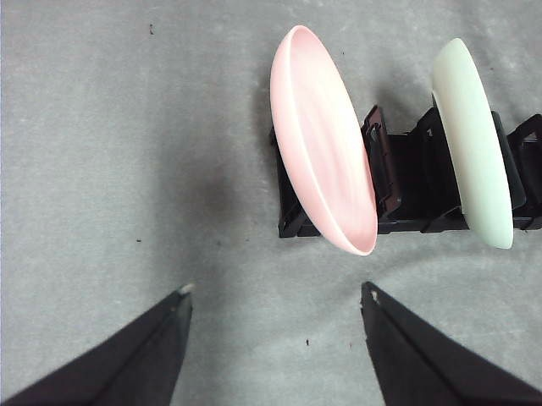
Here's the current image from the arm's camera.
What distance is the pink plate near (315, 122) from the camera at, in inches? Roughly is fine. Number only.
14
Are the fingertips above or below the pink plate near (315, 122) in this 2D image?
below
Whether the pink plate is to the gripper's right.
yes
